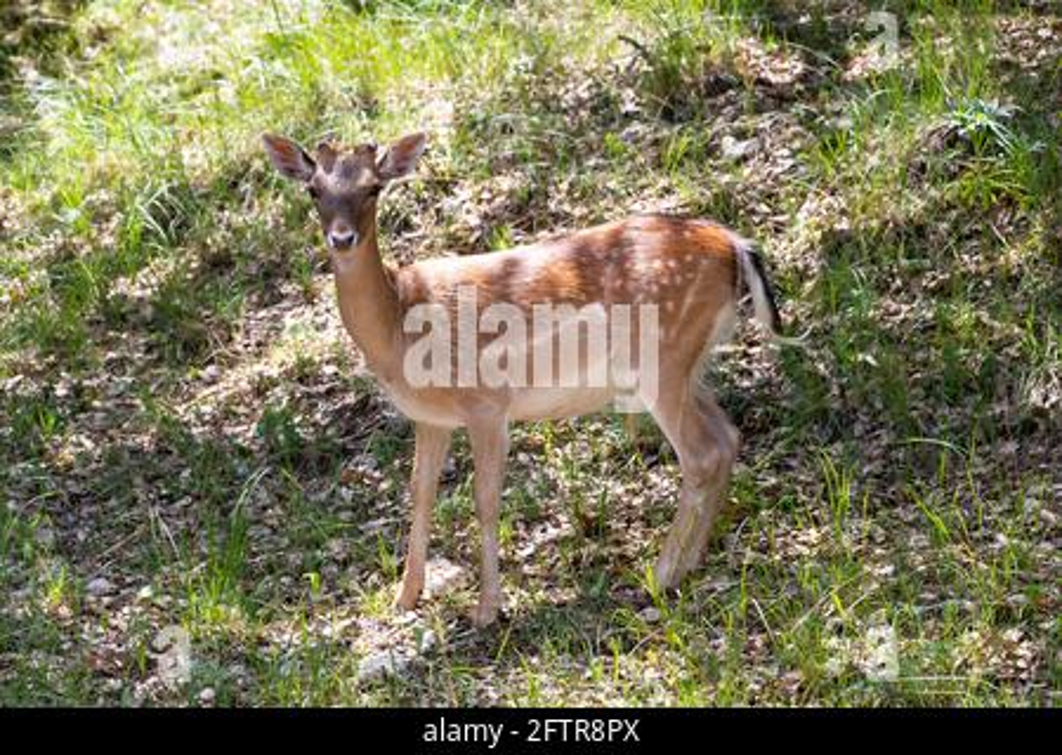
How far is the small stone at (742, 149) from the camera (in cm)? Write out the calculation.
Opposite edges: (720, 143), (759, 147)
Actual size ≈ 19.0 cm
Apparent size = √((759 − 720)² + (147 − 143)²) = 39 px
Focal length ≈ 2030 px
Distance from the camera = focal length × actual size / apparent size = 2030 × 19.0 / 39 = 989.0 cm
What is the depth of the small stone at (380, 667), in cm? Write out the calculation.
Opposite edges: (357, 669), (411, 659)
Actual size ≈ 19.7 cm
Apparent size = √((411 − 357)² + (669 − 659)²) = 55 px
Distance from the camera = focal length × actual size / apparent size = 2030 × 19.7 / 55 = 727.1 cm
